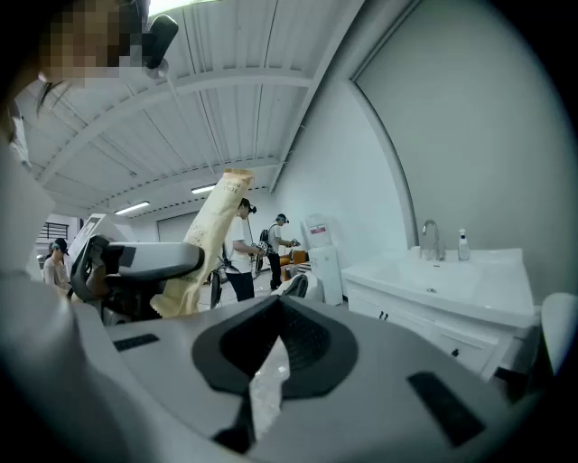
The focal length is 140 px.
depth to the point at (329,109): 1.26m
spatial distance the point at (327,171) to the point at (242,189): 1.71m
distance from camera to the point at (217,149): 2.07m
